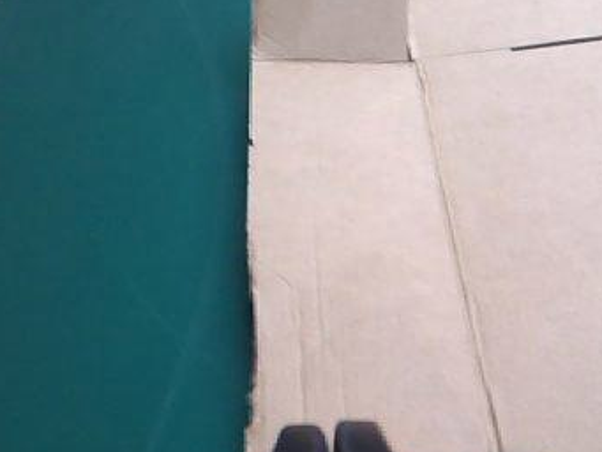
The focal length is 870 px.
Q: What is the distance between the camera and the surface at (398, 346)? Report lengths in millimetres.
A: Roughly 383 mm from the viewpoint.
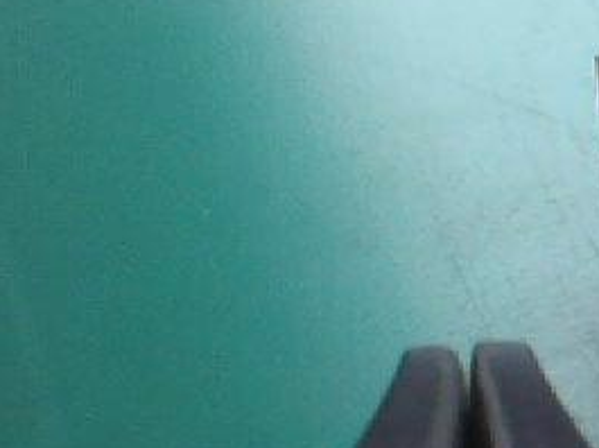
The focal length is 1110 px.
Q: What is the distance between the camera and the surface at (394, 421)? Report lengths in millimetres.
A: Roughly 98 mm from the viewpoint.
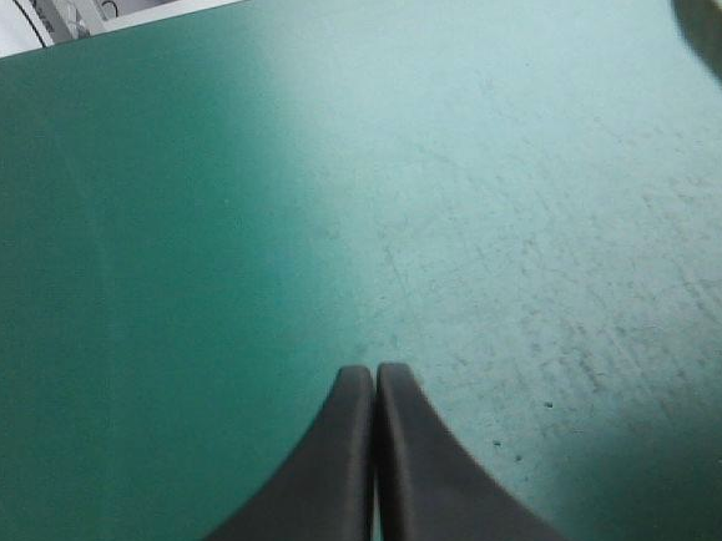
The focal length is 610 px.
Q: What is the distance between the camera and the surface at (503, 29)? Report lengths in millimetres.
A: Roughly 472 mm from the viewpoint.
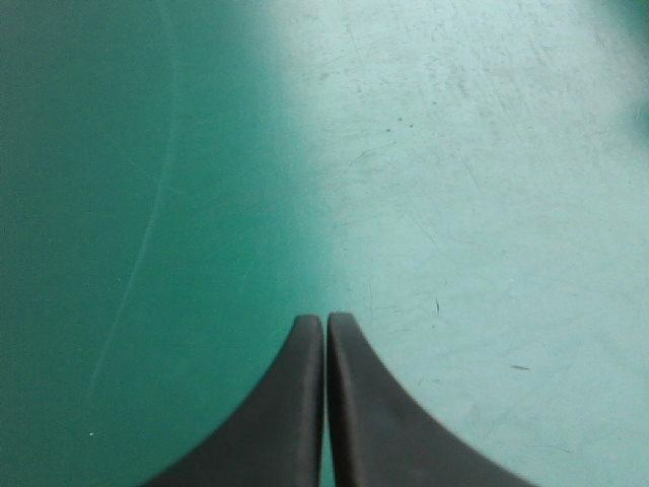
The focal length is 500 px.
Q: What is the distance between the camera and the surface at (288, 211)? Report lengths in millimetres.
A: Roughly 326 mm from the viewpoint.
